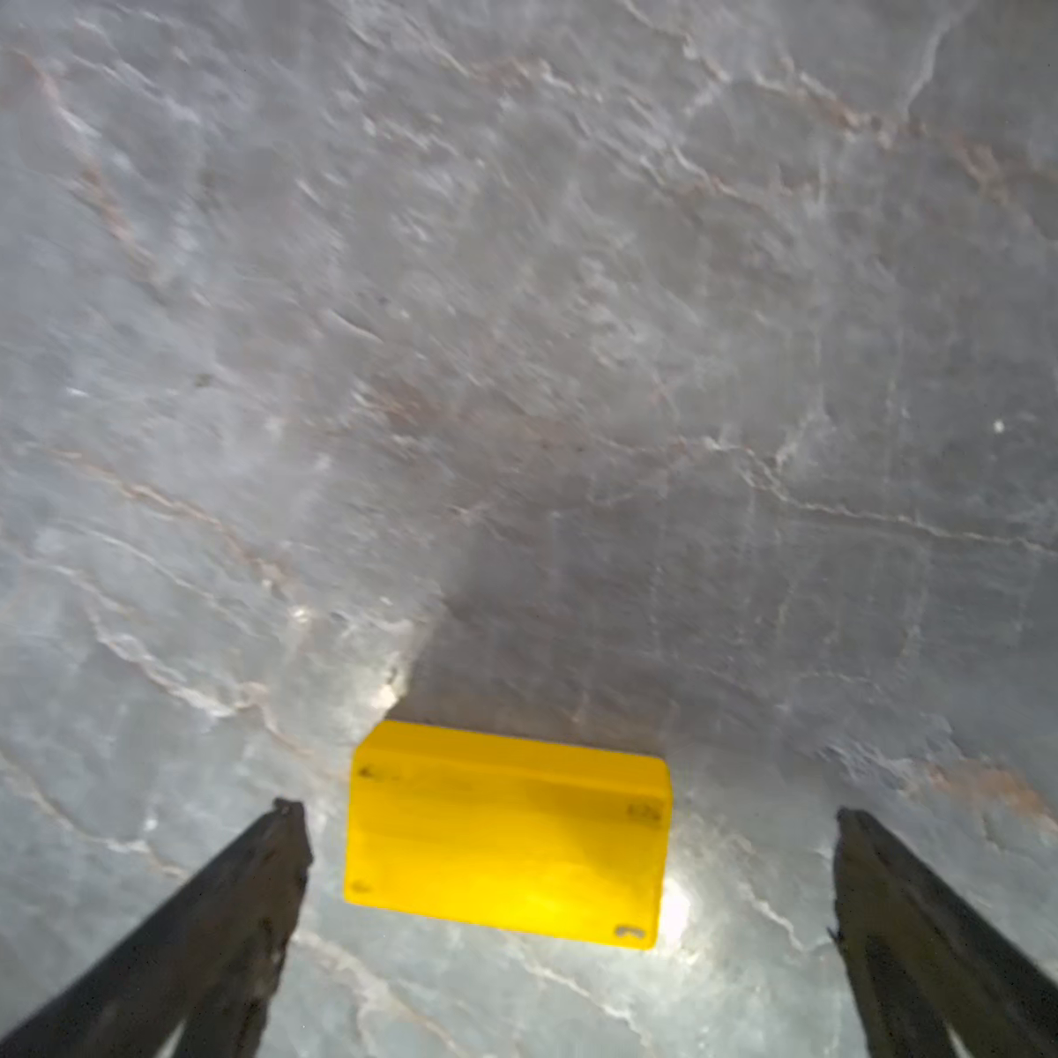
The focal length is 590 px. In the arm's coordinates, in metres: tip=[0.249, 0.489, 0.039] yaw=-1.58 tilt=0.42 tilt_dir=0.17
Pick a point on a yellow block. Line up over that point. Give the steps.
Yellow block: at (505, 830)
Where the gripper would land: (560, 830)
Offset right in the picture ≈ -0.010 m
Offset up in the picture ≈ 0.000 m
Picture right, in the arm's axes = (cos(yaw), sin(yaw)) = (cos(-1.58), sin(-1.58)) = (-0.009, -1.000)
Picture up, in the arm's axes = (-sin(yaw), cos(yaw)) = (1.000, -0.009)
Move = offset right · picture right + offset up · picture up = -0.010 · (-0.009, -1.000) + 0.000 · (1.000, -0.009) = (0.000, 0.010) m
New position = tip + move = (0.249, 0.489) + (0.000, 0.010) = (0.249, 0.499) m
Length of the move = √(0.000² + 0.010²) = 0.010 m
Lined up already (within 0.02 m)? 0.010 < 0.02, so yes
